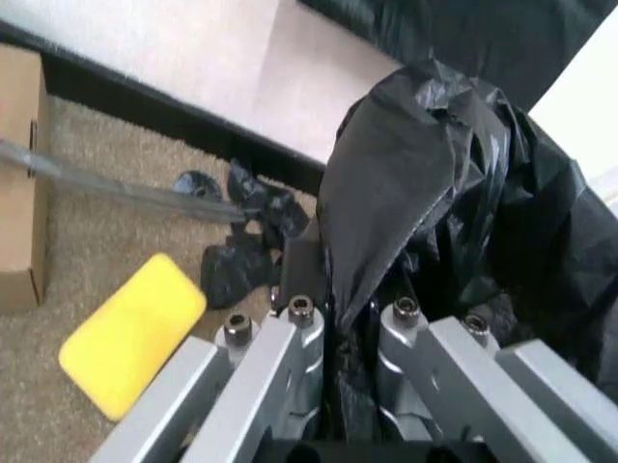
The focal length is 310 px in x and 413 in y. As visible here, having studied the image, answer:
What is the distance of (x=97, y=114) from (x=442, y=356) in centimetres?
43.7

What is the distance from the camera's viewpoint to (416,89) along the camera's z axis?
0.126 meters

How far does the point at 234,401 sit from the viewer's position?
0.063 metres

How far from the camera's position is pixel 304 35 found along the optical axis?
34.3 cm

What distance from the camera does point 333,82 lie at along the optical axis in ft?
1.249

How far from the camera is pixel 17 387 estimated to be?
245mm

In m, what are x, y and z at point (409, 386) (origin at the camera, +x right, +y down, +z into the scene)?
(0.029, 0.032, 0.088)

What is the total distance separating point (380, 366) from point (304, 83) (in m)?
0.332

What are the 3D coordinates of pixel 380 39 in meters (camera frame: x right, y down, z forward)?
(0.074, -0.148, 0.316)

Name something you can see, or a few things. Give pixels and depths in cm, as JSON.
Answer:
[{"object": "garbage bag", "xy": [425, 192], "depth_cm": 9.9}]

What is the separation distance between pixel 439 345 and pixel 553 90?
0.473 m

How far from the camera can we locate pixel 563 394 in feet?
0.210

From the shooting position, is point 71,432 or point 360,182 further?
point 71,432

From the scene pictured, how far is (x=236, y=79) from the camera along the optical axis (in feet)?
1.211

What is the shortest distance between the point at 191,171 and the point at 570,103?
515mm

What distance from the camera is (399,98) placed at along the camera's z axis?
0.121 meters

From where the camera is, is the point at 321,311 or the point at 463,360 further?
the point at 321,311

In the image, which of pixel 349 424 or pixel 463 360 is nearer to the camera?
pixel 463 360
